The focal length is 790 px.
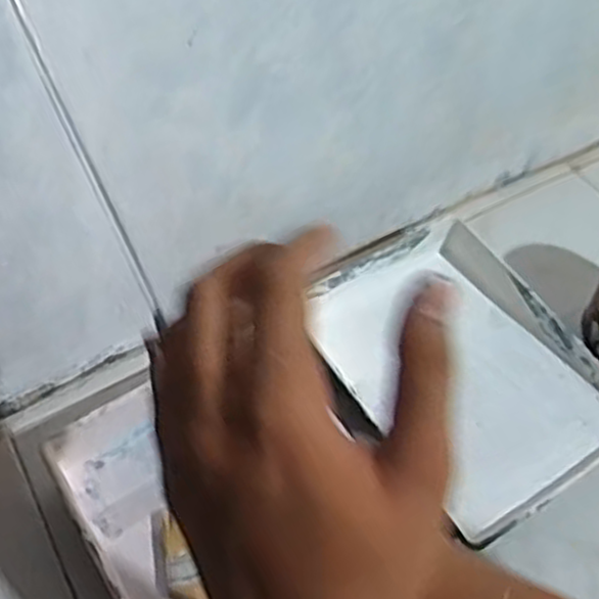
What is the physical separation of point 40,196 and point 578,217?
83.1 cm

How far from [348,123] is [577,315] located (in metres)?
0.440

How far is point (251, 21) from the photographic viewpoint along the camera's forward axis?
773mm

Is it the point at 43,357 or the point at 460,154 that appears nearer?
the point at 43,357

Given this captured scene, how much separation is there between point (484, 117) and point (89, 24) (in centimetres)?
63.7

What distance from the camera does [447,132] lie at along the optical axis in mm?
1101

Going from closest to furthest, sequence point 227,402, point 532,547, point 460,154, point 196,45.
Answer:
point 227,402 → point 196,45 → point 532,547 → point 460,154

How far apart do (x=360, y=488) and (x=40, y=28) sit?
0.537 meters

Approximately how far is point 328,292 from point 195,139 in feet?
0.919

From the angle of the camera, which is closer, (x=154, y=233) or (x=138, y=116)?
(x=138, y=116)

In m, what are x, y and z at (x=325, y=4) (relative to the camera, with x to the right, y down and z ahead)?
(0.027, -0.311, 0.819)

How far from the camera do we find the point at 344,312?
101.5 centimetres

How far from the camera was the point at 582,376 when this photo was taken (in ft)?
3.258

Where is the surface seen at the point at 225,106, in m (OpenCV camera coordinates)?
(-0.078, -0.203, 0.829)

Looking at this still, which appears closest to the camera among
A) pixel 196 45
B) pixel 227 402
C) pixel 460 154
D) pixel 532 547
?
pixel 227 402

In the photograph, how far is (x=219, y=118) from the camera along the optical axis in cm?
83.7

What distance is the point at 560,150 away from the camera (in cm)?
132.5

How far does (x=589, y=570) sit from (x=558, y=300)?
38.2 centimetres

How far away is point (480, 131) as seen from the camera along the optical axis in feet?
3.770

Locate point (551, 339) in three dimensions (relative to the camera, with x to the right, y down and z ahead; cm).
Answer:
(33.0, 5.3, 102.6)

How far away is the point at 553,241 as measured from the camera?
4.031 feet

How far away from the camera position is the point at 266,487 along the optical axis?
0.252 metres
